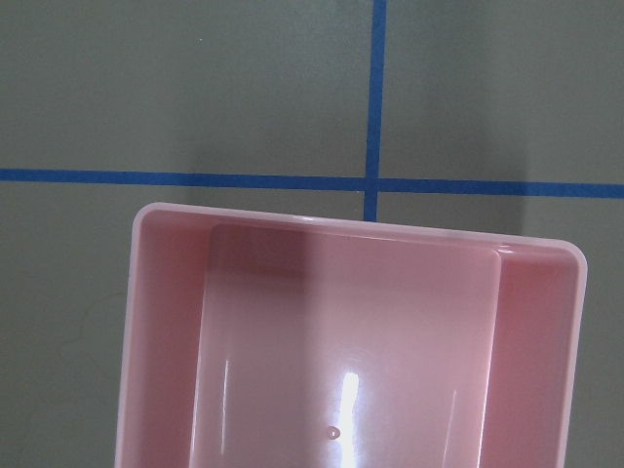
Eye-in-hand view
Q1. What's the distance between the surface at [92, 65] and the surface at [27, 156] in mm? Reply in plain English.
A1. roughly 92 mm

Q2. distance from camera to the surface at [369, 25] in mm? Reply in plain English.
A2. Roughly 340 mm from the viewpoint.

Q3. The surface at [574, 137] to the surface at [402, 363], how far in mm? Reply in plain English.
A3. I get 208 mm.

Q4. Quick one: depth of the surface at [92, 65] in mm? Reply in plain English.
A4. The depth is 363 mm.

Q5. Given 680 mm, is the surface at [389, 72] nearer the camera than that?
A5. yep

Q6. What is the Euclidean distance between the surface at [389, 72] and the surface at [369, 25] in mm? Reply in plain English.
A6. 39 mm or so.

